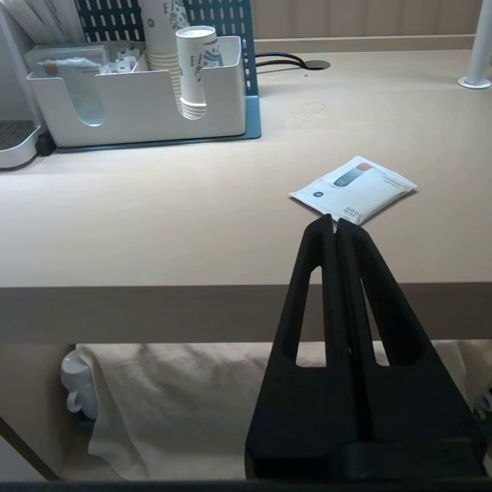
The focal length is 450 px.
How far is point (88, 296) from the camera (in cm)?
44.7
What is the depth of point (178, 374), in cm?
75.4
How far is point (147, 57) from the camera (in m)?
0.64
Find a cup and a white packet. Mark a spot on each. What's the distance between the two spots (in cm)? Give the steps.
Cup: at (200, 55), depth ≈ 58.1 cm
White packet: at (361, 186), depth ≈ 53.7 cm
Offset in the image plane ≈ 26.9 cm
Depth offset = 58.1 - 53.7 = 4.4 cm
Straight-line distance = √(offset in the image plane² + depth offset²) = √(26.9² + 4.4²) = 27.3 cm
